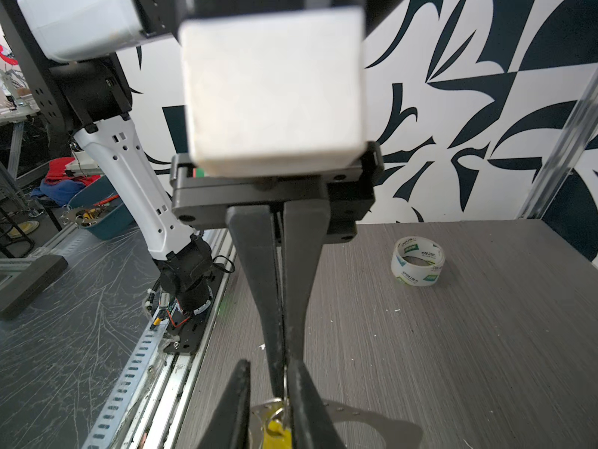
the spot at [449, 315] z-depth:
46 centimetres
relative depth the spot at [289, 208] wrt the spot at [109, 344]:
-31 centimetres
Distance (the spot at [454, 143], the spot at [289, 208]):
65 centimetres
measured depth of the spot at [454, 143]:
63 centimetres
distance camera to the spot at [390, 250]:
59 centimetres
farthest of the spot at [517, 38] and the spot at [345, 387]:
The spot at [517, 38]
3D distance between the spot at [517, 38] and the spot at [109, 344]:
91 centimetres
